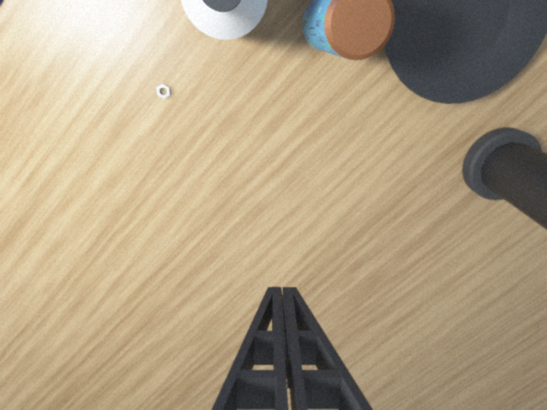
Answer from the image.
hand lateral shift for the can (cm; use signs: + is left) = -5.9
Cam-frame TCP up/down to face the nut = up
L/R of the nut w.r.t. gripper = left
